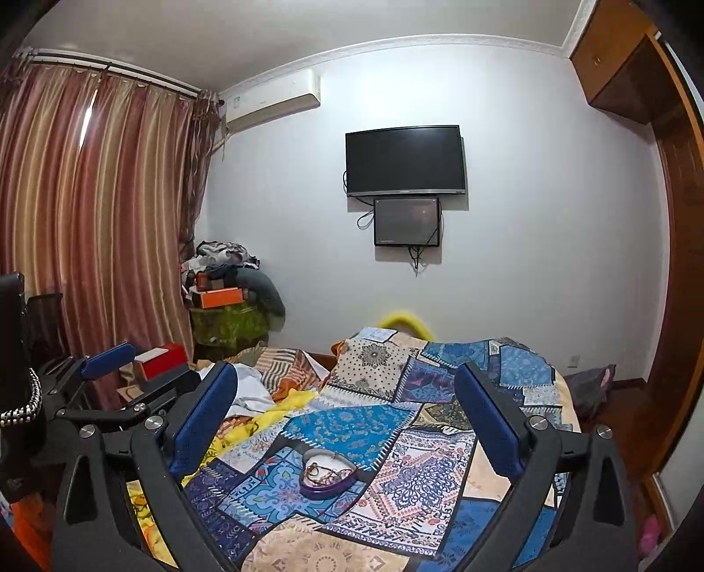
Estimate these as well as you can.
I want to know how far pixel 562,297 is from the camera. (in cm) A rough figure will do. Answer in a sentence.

From where the picture was taken, pixel 562,297 is about 133 centimetres away.

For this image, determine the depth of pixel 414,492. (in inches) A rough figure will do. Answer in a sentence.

Along the camera's viewing axis, pixel 414,492 is 12 inches out.

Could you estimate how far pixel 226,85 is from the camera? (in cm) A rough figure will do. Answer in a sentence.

Pixel 226,85 sits 179 centimetres from the camera.

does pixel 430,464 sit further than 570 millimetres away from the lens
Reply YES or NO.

NO

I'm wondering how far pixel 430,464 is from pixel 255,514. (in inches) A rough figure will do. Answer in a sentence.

A straight line from pixel 255,514 to pixel 430,464 would be 12 inches long.

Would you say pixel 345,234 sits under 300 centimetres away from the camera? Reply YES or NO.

YES

